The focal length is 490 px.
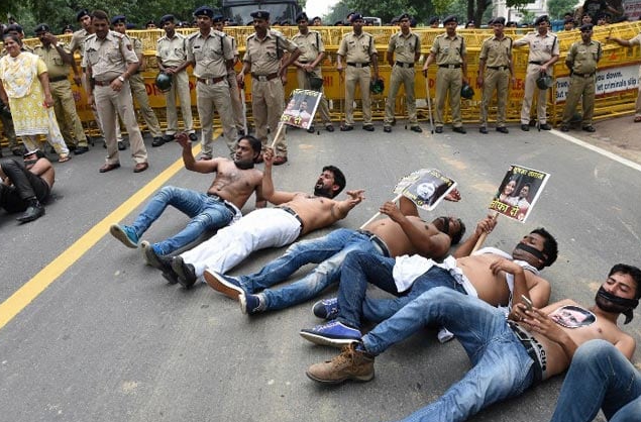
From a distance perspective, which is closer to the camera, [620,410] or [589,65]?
[620,410]

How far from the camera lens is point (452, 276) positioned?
10.2 feet

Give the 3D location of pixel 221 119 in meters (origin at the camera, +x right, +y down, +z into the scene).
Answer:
(-1.44, -1.33, 7.12)

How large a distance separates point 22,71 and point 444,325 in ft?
22.3

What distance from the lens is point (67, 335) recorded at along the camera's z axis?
122 inches

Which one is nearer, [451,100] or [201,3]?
[451,100]

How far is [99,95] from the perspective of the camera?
260 inches

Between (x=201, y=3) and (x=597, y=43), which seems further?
(x=201, y=3)

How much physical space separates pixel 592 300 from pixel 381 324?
70.9 inches

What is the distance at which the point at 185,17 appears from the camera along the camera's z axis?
27.9m

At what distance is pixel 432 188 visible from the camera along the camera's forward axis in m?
3.77

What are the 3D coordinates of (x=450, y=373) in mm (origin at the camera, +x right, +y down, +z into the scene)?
(711, 885, 2707)

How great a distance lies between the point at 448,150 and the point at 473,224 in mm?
3128

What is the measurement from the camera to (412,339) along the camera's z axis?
2984 millimetres

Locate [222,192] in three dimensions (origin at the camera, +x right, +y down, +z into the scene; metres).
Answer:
(-0.91, -0.17, 4.58)

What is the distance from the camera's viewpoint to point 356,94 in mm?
9961

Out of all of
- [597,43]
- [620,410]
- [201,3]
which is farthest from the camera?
[201,3]

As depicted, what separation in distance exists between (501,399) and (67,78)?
26.7 ft

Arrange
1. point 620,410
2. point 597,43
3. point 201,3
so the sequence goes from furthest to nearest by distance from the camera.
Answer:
point 201,3, point 597,43, point 620,410

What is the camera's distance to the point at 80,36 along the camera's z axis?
306 inches

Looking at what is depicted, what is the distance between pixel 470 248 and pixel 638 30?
8.88 meters

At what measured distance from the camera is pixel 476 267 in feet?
10.5

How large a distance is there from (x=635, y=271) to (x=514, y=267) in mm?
582
